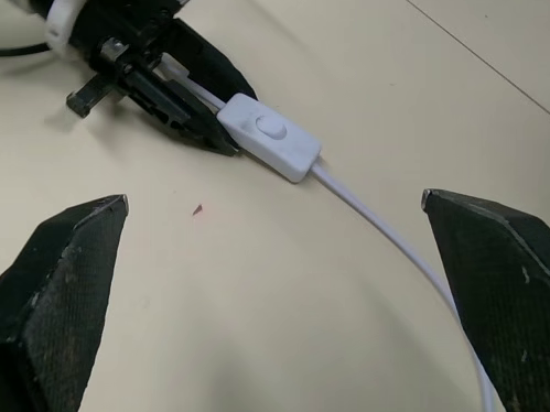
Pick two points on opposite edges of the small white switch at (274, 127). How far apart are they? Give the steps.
True size ≈ 1.7 cm
Edges: (258, 119), (285, 133)
Apparent size = √((285 − 258)² + (133 − 119)²) = 30 px
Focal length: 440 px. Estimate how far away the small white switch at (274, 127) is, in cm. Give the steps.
Distance from the camera = focal length × true size / apparent size = 440 × 1.7 / 30 = 24.9 cm
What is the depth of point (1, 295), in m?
0.061
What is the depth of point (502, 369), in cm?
7.2
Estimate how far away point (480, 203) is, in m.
0.086
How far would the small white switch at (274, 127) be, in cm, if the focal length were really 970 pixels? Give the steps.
Distance from the camera = focal length × true size / apparent size = 970 × 1.7 / 30 = 55.0 cm
